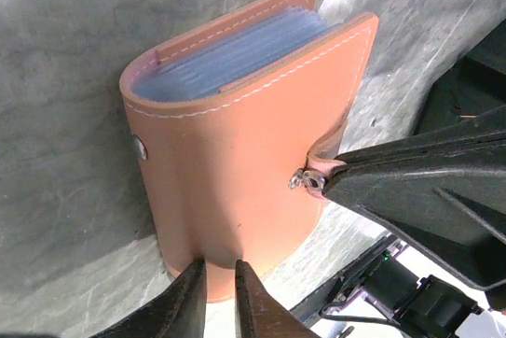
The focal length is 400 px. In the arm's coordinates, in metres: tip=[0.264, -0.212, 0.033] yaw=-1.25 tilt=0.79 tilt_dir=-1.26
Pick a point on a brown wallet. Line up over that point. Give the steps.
Brown wallet: pixel (227, 143)
Going straight down, the gripper lands at: (220, 267)
Offset right in the picture ~ 0.001 m
Offset up in the picture ~ 0.061 m
Picture right, in the arm's axes = (cos(yaw), sin(yaw)) = (cos(-1.25), sin(-1.25)) = (0.315, -0.949)
Picture up, in the arm's axes = (-sin(yaw), cos(yaw)) = (0.949, 0.315)
Move = offset right * picture right + offset up * picture up = 0.001 * (0.315, -0.949) + 0.061 * (0.949, 0.315) = (0.058, 0.018) m
New position = tip + move = (0.264, -0.212) + (0.058, 0.018) = (0.322, -0.194) m
Distance to move = sqrt(0.058**2 + 0.018**2) = 0.061 m
Lined up before moving (within 0.02 m)? 0.061 >= 0.02, so no
